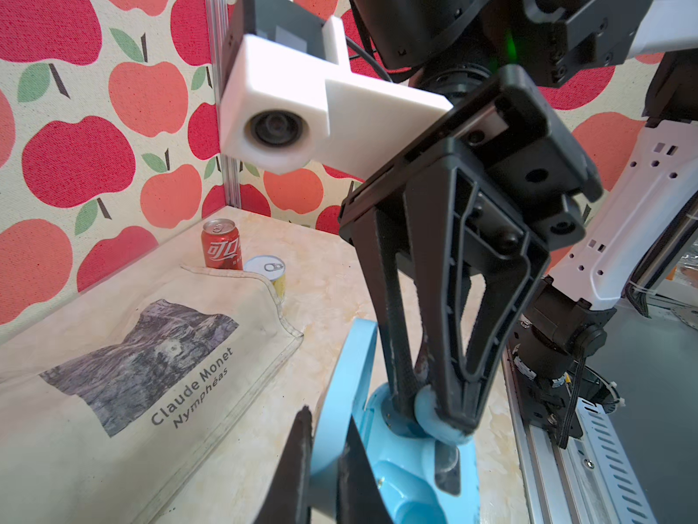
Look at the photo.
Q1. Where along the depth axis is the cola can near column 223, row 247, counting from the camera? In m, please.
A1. Approx. 0.486 metres

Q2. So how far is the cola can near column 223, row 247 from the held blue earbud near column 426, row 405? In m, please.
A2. Approx. 0.467 metres

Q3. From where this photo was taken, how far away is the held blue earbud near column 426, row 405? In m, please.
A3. Approx. 0.092 metres

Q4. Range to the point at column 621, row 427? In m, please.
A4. Approx. 0.441 metres

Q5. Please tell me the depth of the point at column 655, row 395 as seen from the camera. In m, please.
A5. Approx. 0.495 metres

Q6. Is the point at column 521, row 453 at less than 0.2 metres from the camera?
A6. No

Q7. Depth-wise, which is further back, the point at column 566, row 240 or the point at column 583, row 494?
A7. The point at column 583, row 494

